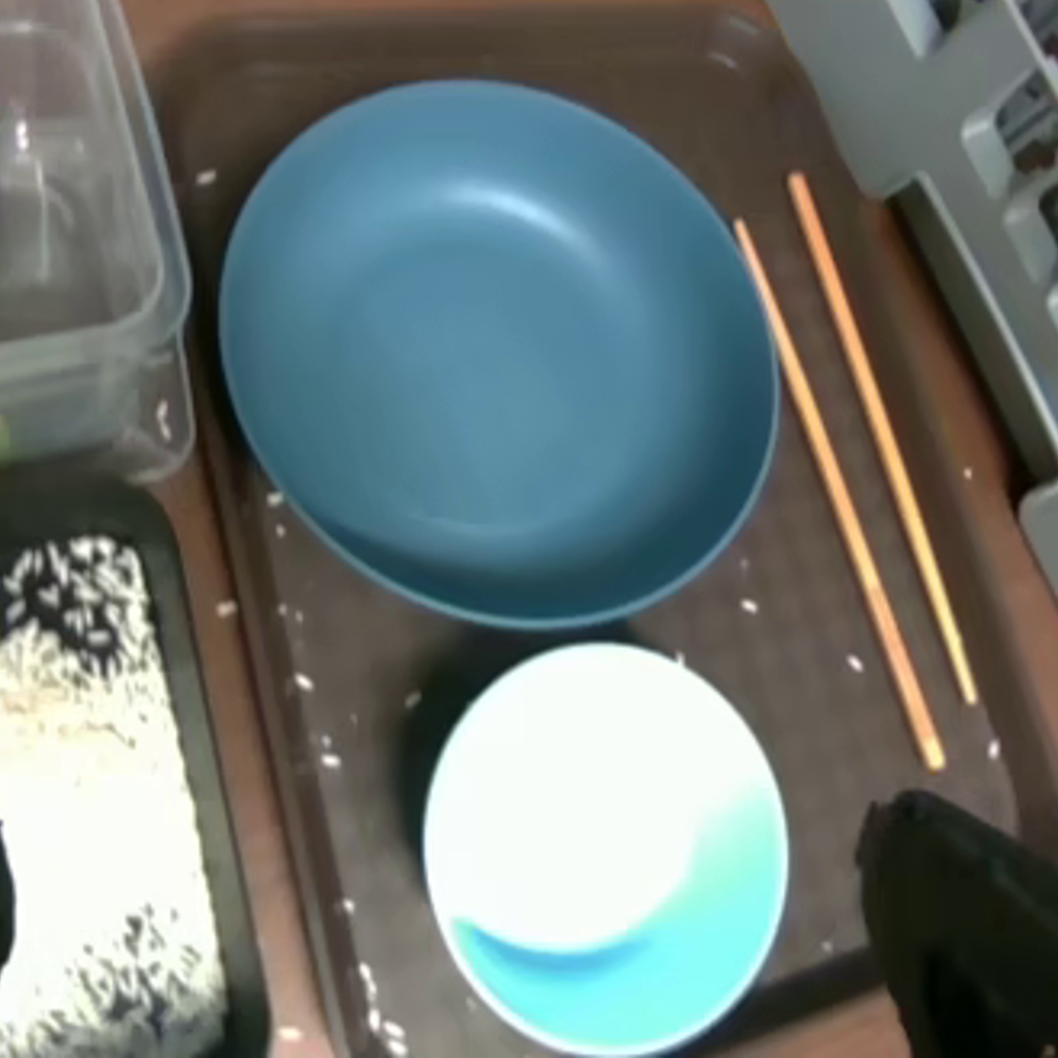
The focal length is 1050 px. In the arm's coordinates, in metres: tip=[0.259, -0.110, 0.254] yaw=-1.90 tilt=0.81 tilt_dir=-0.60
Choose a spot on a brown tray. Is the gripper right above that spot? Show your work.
Brown tray: pixel (374, 667)
Going straight down, the gripper lands at: (198, 830)
Error right in the image ≈ 0.055 m
Error up in the image ≈ 0.055 m
Image right, in the arm's axes = (cos(yaw), sin(yaw)) = (cos(-1.90), sin(-1.90)) = (-0.323, -0.946)
Image up, in the arm's axes = (-sin(yaw), cos(yaw)) = (0.946, -0.323)
Move = error right × image right + error up × image up = 0.055 × (-0.323, -0.946) + 0.055 × (0.946, -0.323) = (0.034, -0.070) m
Goal = tip + move = (0.259, -0.110) + (0.034, -0.070) = (0.293, -0.180) m
Distance to move = √(0.034² + (-0.070)²) = 0.078 m
Lined up (within 0.02 m)? 0.078 ≥ 0.02, so no
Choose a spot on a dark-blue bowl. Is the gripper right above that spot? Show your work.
Dark-blue bowl: pixel (503, 364)
Going straight down, the gripper lands at: (198, 830)
Error right in the image ≈ 0.101 m
Error up in the image ≈ 0.171 m
Image right, in the arm's axes = (cos(yaw), sin(yaw)) = (cos(-1.90), sin(-1.90)) = (-0.323, -0.946)
Image up, in the arm's axes = (-sin(yaw), cos(yaw)) = (0.946, -0.323)
Move = error right × image right + error up × image up = 0.101 × (-0.323, -0.946) + 0.171 × (0.946, -0.323) = (0.129, -0.151) m
Goal = tip + move = (0.259, -0.110) + (0.129, -0.151) = (0.388, -0.261) m
Distance to move = √(0.129² + (-0.151)²) = 0.199 m
Lined up (within 0.02 m)? 0.199 ≥ 0.02, so no
